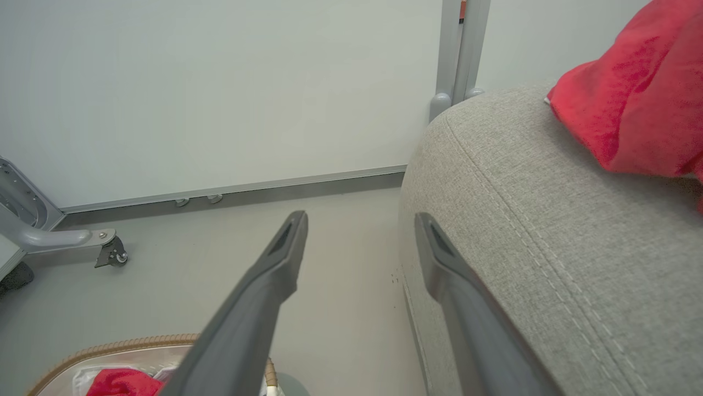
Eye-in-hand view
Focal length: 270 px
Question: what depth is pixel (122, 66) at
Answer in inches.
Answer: 17.9 in

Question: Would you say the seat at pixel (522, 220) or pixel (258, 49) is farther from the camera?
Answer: pixel (258, 49)

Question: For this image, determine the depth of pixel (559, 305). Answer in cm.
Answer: 12.1 cm

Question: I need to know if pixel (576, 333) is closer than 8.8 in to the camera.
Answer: yes

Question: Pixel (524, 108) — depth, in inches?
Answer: 8.5 in

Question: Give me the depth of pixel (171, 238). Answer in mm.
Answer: 640 mm

